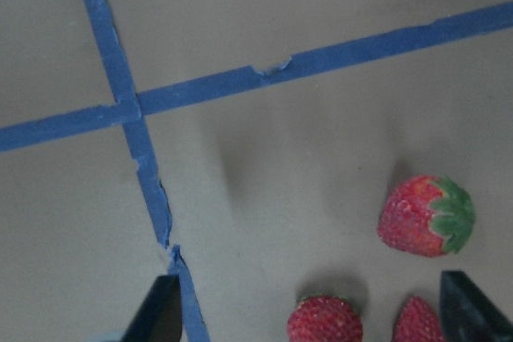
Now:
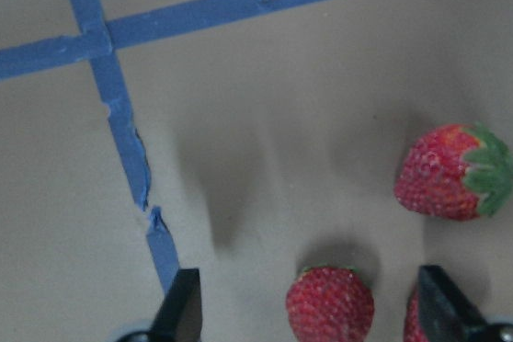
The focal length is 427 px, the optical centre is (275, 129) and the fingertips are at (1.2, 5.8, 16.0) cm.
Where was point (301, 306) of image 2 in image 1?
[300, 330]
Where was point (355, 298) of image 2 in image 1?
[345, 323]
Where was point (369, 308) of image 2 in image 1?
[358, 332]
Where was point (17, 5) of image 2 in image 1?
[65, 81]
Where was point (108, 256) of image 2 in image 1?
[134, 288]
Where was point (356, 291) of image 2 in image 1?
[346, 317]
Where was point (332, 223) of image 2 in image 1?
[326, 258]
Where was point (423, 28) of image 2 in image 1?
[397, 96]
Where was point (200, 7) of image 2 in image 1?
[214, 81]
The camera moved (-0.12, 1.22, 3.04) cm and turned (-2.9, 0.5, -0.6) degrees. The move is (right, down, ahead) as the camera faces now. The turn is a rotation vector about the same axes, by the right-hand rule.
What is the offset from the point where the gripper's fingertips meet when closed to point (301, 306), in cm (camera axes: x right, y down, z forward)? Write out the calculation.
Same point in image 1: (300, 330)
Lens distortion: small
Without the rotation = (300, 330) rotated by (2.9, -0.5, 0.6) degrees = (294, 304)
Disparity in x = 294 - 301 = -7 px, too small to triangulate
Estimated depth ≈ 14.6 cm
Right of the camera = (x - centre x) * depth / focal length = (301 - 275) * 14.6 / 427 = 0.9 cm
Down from the camera = (y - centre y) * depth / focal length = (306 - 129) * 14.6 / 427 = 6.1 cm
From the fingertips = (right, down, depth) - fingertips = (0.9, 6.1, 14.6) - (1.2, 5.8, 16.0) = (-0.3, 0.3, -1.4) cm
Between the fingers? yes
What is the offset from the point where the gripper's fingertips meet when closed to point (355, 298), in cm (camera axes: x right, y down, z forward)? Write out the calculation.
Same point in image 1: (345, 323)
Lens distortion: small
Without the rotation = (345, 323) rotated by (2.9, -0.5, 0.6) degrees = (338, 298)
Disparity in x = 338 - 355 = -17 px
Pixels from centre = 338 - 275 = 63 px
Depth = (focal length * move right - pixels from centre * move ahead) / disparity = (427 * (-0.12) - 63 * 3.04) / (-17) = (-51.24 - 191.52) / (-17) = -242.76 / (-17) = 14.3 cm
Right of the camera = (x - centre x) * depth / focal length = (355 - 275) * 14.3 / 427 = 2.7 cm
Down from the camera = (y - centre y) * depth / focal length = (298 - 129) * 14.3 / 427 = 5.7 cm
From the fingertips = (right, down, depth) - fingertips = (2.7, 5.7, 14.3) - (1.2, 5.8, 16.0) = (1.5, -0.1, -1.7) cm
Between the fingers? yes
